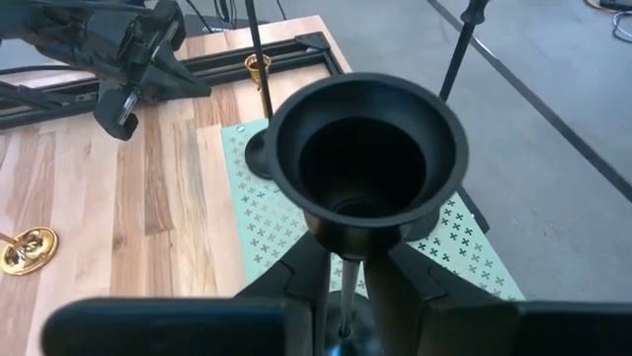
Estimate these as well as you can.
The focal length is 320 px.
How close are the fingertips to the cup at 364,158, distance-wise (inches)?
1.2 in
